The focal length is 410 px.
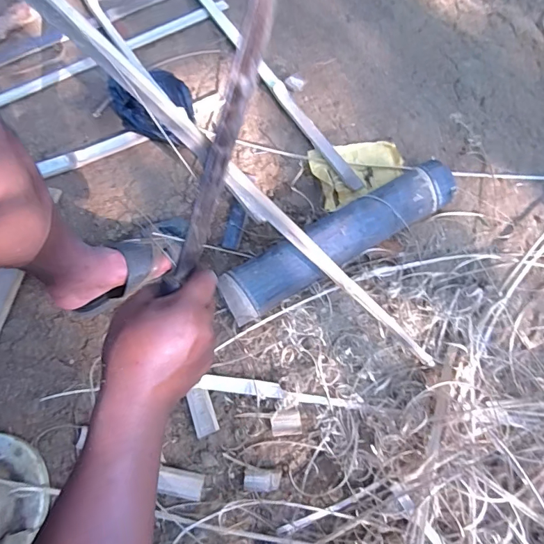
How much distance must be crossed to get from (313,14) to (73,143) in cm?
66.8

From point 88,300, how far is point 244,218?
31.9 cm

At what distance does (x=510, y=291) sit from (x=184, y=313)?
65.2 centimetres

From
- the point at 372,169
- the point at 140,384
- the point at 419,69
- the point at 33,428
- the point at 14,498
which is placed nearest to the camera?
the point at 140,384

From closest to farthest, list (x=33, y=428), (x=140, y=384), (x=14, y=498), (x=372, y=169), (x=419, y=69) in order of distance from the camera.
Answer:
(x=140, y=384)
(x=14, y=498)
(x=33, y=428)
(x=372, y=169)
(x=419, y=69)

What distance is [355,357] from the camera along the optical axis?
28.14 inches

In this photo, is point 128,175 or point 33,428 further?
point 128,175

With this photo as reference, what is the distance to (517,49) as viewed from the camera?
3.277 feet

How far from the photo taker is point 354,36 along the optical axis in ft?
3.288

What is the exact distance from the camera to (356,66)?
966mm

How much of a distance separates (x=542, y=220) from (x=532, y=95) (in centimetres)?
32.6

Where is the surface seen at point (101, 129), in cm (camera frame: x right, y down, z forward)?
(-38.0, -31.7, 90.6)

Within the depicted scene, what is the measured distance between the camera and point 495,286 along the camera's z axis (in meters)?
0.755

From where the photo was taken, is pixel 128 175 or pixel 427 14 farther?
pixel 427 14

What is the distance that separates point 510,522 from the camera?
0.576 m

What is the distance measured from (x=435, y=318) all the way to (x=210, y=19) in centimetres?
89.5

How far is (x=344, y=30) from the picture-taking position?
1.006 m

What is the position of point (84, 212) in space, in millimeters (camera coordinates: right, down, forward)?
(-385, -122, 835)

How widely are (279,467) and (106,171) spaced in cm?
67.7

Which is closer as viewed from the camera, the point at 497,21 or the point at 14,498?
the point at 14,498

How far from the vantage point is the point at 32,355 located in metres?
0.721

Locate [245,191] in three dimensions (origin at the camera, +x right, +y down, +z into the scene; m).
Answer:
(-0.024, -0.075, 0.382)

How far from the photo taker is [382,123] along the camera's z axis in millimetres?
897
